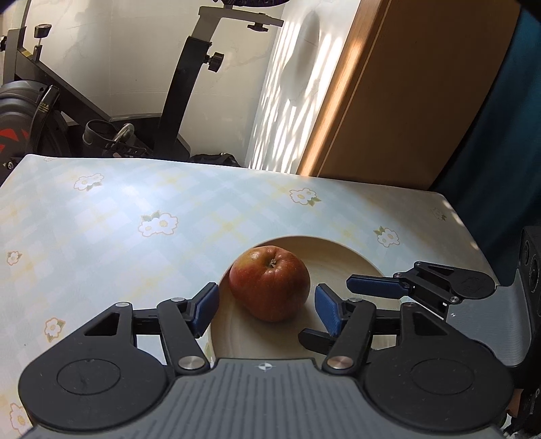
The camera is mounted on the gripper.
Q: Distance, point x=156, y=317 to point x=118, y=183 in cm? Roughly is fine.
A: Roughly 27cm
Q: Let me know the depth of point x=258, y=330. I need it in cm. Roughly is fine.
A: Roughly 21cm
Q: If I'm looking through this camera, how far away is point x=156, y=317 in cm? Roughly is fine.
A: Roughly 9cm
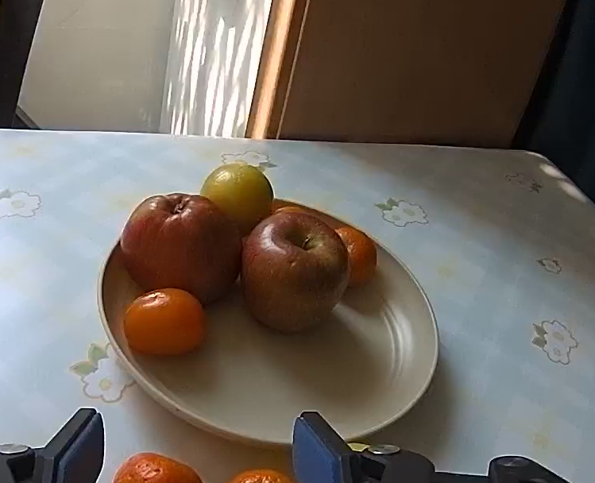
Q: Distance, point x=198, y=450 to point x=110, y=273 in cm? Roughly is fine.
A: Roughly 11cm
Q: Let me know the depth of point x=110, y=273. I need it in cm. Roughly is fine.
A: Roughly 31cm
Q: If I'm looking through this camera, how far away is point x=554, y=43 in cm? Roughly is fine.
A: Roughly 63cm
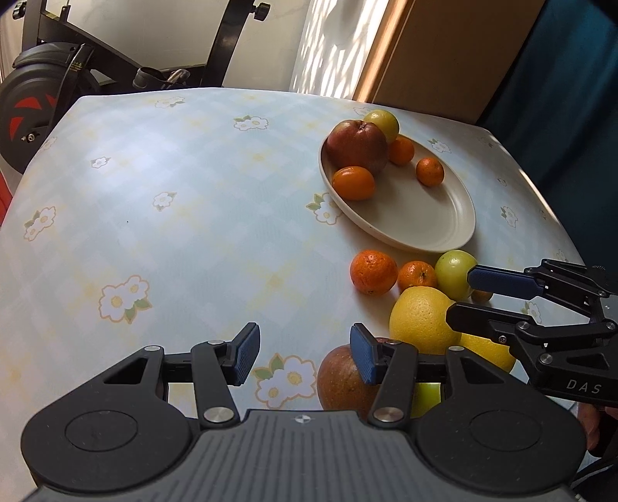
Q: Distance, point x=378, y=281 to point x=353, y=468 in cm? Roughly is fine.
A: Roughly 18cm
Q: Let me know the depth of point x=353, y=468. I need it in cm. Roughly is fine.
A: Roughly 4cm
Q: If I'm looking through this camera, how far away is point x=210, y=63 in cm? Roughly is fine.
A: Roughly 60cm
